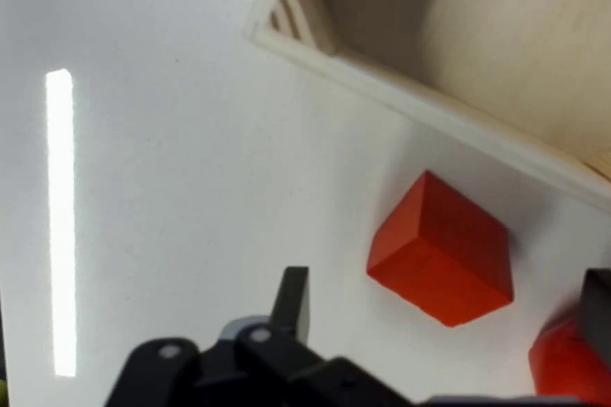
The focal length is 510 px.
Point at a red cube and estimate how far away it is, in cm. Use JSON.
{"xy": [441, 250], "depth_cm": 15.5}
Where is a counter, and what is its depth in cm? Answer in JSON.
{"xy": [178, 205], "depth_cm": 19.3}
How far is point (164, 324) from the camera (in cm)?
21.5
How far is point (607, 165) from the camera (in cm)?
17.3
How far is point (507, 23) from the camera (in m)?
0.16
